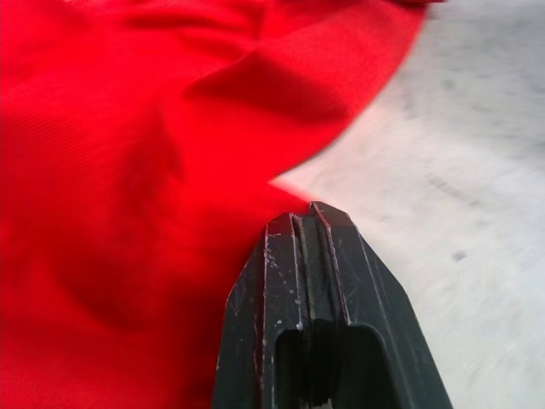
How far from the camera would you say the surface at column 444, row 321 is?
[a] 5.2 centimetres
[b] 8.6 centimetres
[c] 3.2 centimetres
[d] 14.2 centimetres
b

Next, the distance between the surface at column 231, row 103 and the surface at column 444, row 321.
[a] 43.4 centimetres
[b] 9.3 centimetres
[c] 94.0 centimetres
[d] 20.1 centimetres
b

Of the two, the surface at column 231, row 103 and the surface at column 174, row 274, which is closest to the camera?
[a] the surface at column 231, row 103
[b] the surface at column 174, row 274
b

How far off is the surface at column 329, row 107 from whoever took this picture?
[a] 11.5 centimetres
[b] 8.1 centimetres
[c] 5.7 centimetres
a

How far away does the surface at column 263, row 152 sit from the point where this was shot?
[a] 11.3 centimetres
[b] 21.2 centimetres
a

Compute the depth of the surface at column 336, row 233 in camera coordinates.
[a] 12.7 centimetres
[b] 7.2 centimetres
b

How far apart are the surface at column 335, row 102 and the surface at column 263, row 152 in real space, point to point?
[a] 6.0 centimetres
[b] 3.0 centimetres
b

